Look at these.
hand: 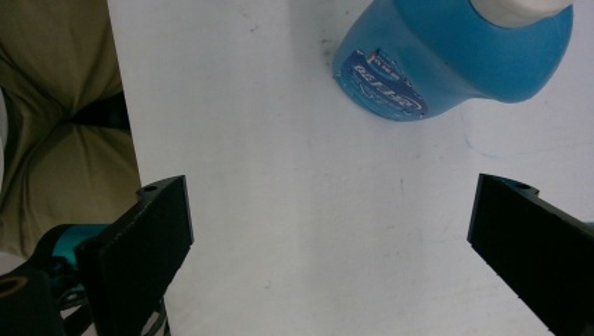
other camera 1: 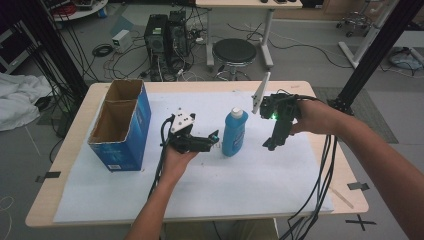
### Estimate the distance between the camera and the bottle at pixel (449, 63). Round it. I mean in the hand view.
12 cm

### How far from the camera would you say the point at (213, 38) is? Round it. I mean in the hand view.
27 cm

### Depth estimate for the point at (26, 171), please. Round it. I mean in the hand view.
38 cm

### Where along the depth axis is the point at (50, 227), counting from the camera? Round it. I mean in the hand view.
38 cm

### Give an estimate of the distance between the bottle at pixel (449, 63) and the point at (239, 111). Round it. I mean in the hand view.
19 cm

